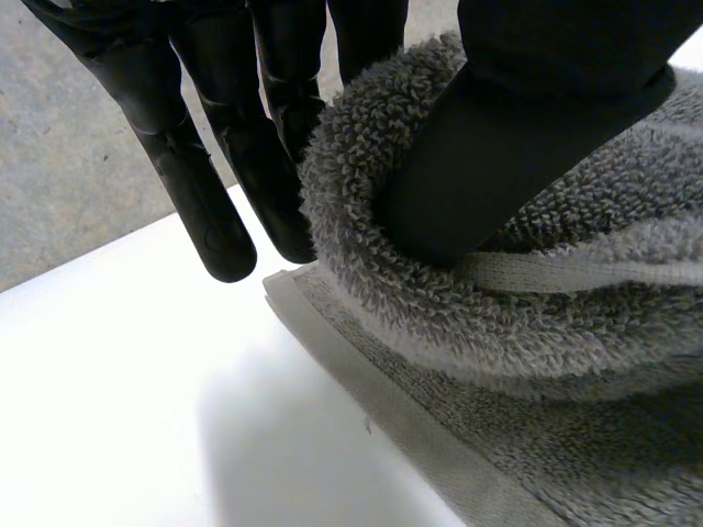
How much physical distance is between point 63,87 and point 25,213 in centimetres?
16.0

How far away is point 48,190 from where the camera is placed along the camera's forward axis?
0.53 m

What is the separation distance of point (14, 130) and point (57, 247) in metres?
0.15

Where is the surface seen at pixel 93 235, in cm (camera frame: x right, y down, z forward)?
(-34.3, -4.2, 56.7)

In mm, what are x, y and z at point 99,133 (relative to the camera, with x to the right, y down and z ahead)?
(-318, -168, 537)

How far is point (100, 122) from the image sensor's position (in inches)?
21.03

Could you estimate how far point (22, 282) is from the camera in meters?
0.54

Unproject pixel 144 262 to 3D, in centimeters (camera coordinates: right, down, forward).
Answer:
(-23.4, -0.5, 48.2)

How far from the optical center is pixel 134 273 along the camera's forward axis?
46.4 centimetres

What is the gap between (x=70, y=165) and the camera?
1.747ft

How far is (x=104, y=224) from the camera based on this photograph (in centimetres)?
57.0

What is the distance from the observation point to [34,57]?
0.49 m

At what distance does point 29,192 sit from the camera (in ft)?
1.71

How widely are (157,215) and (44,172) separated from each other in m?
0.14

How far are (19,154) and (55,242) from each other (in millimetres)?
111

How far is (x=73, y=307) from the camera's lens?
43.8 centimetres
